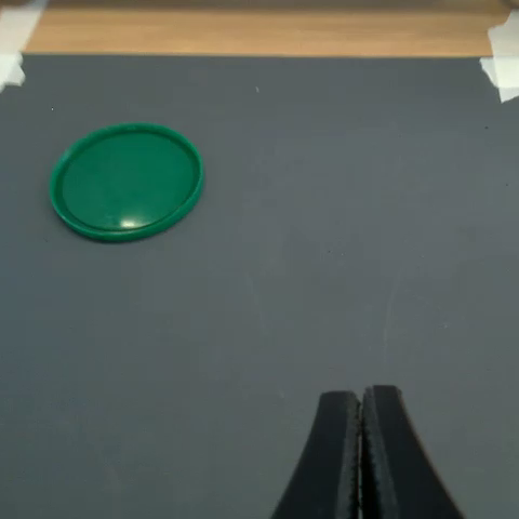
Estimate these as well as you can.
**What gripper opening do I need for the terminal? I need it in mm.**
88 mm

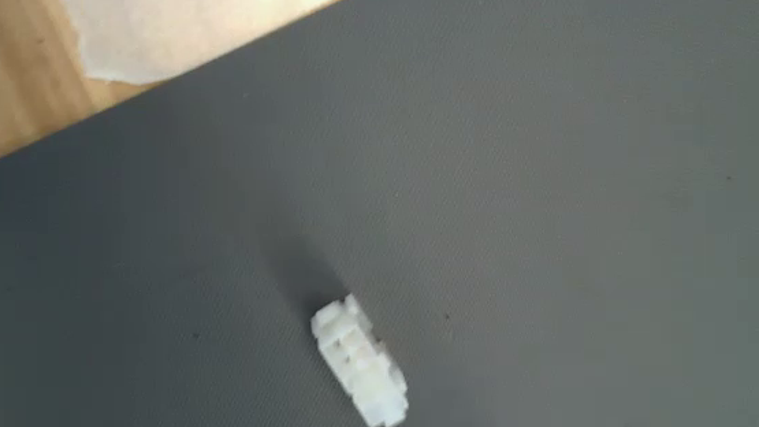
**What gripper opening do I need for the white terminal? I need it in mm.**
14 mm

